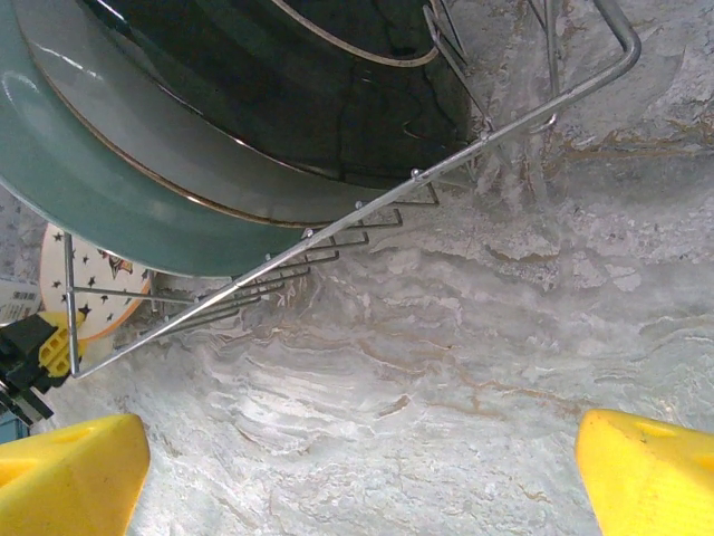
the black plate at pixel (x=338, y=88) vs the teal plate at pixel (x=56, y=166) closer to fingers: The black plate.
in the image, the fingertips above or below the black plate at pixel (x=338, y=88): Below.
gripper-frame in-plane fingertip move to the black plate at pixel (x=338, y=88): Left: 0.8 cm / up: 6.3 cm.
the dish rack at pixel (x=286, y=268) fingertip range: 11.6 cm.
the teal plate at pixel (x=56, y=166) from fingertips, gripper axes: Left: 13.1 cm / up: 3.2 cm / forward: 11.9 cm.
